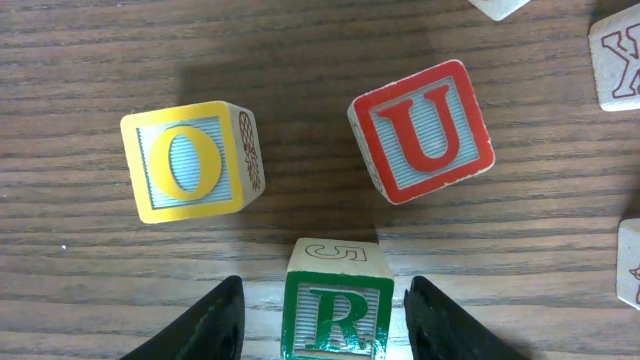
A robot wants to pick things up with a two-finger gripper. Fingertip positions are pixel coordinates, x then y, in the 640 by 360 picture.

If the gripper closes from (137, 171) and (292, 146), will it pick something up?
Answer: Yes

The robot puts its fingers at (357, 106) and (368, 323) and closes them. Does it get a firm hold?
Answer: No

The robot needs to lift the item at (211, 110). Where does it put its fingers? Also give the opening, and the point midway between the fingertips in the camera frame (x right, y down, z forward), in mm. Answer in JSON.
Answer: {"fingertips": [[150, 242], [282, 65]], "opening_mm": 75, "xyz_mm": [-36, -7, 107]}

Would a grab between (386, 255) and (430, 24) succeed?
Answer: No

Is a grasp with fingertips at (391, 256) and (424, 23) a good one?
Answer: No

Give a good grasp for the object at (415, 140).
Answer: [[328, 165], [483, 104]]

